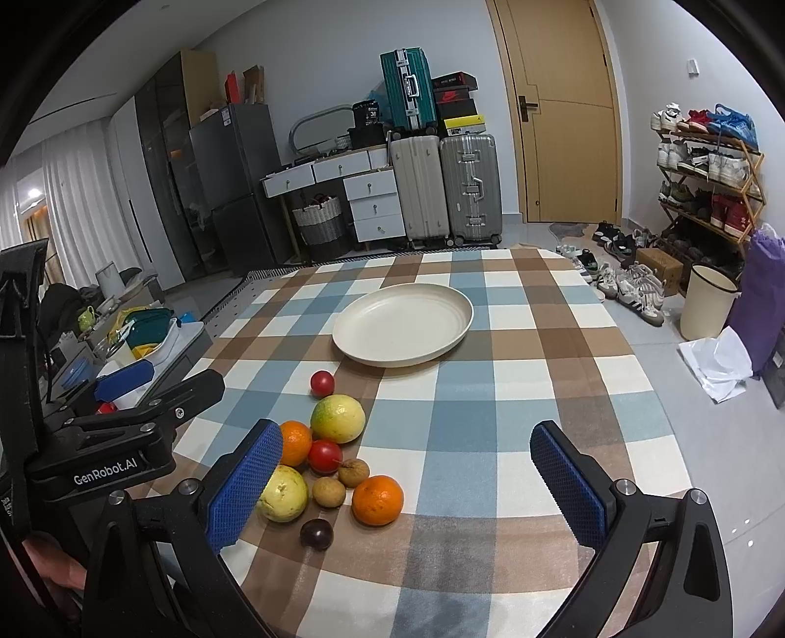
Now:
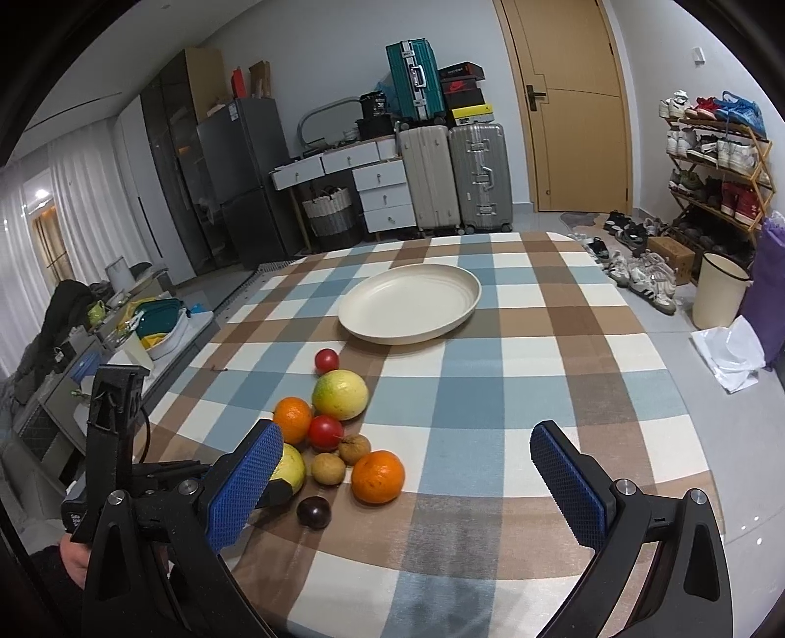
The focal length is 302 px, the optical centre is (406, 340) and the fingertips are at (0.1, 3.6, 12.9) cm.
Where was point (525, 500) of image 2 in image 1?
[518, 520]
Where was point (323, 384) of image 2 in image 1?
[321, 409]
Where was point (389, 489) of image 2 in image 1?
[389, 512]
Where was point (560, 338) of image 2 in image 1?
[550, 361]
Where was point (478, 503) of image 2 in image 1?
[473, 523]
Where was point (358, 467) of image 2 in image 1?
[359, 492]
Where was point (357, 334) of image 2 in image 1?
[352, 357]
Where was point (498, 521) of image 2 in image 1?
[492, 540]
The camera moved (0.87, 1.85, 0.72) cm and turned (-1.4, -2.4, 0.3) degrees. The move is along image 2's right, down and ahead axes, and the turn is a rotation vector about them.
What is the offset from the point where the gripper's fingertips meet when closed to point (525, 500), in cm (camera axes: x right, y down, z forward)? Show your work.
In image 1: (518, 520)
Lens distortion: too large to triangulate
Estimated depth ≈ 18.6 cm
Right of the camera ≈ 8.7 cm
Down from the camera ≈ 11.7 cm
Offset = (right, down, depth) - fingertips = (8.7, 11.7, 18.6) - (0.1, 3.6, 12.9) = (8.6, 8.1, 5.7) cm
Between the fingers? no
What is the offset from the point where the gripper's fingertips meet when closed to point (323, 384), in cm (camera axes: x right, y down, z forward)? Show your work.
In image 1: (321, 409)
Lens distortion: too large to triangulate
Estimated depth ≈ 26.6 cm
Right of the camera ≈ -7.6 cm
Down from the camera ≈ 4.0 cm
Offset = (right, down, depth) - fingertips = (-7.6, 4.0, 26.6) - (0.1, 3.6, 12.9) = (-7.7, 0.4, 13.7) cm
Between the fingers? no
